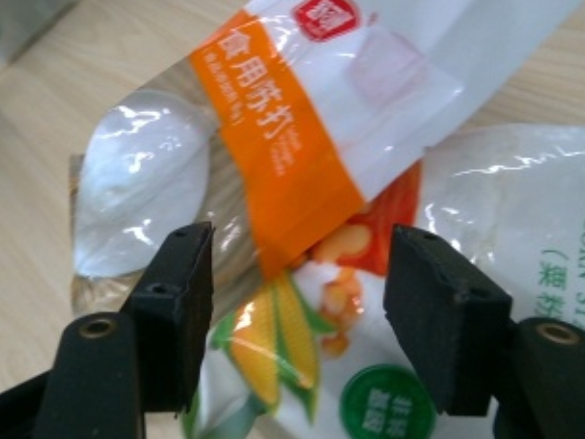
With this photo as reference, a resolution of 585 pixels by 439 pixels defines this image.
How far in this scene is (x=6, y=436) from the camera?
0.058 m

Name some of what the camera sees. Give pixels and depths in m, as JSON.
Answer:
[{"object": "corn starch bag", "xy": [562, 272], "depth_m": 0.115}, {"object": "orange-banded bag", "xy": [285, 145], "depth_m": 0.143}]

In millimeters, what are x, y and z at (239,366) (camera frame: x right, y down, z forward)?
(-16, 45, 125)

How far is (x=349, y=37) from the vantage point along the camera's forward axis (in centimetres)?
15.3

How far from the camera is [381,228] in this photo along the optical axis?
12.1 centimetres

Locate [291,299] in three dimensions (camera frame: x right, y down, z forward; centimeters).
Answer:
(-0.1, 2.3, 12.1)

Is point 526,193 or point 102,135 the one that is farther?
point 102,135

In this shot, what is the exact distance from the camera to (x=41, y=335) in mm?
195

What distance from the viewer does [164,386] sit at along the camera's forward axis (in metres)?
0.070

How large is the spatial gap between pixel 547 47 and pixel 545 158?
0.113 meters

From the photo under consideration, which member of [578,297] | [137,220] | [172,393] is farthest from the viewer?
[137,220]

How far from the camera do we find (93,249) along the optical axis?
163mm

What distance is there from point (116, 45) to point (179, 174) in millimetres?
185

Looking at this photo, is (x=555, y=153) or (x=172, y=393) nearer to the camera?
(x=172, y=393)

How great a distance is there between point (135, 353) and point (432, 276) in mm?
53

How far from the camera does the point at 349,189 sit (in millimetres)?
125

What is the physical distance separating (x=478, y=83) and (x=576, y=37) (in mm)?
124

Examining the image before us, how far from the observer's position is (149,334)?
6.9cm
